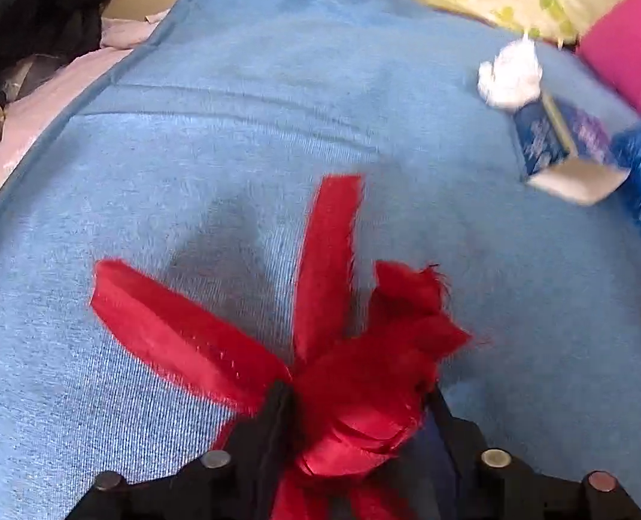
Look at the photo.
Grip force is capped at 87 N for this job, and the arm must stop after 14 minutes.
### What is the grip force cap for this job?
The grip force is capped at 87 N.

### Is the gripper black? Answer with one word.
Yes

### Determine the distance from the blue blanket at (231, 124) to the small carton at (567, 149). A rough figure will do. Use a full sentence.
The Euclidean distance from the blue blanket at (231, 124) to the small carton at (567, 149) measures 22 centimeters.

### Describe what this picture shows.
A black gripper is at a knotted bundle of red fabric with loose strips sticking out, above a blue cloth surface with a patterned box and some other fabrics around the edges.

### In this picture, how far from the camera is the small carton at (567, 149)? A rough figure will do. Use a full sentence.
The camera is separated from the small carton at (567, 149) by 19 centimeters.

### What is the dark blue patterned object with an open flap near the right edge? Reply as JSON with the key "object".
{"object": "tissue box"}

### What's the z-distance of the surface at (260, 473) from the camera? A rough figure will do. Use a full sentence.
The photo places the surface at (260, 473) at a depth of 7 centimeters.

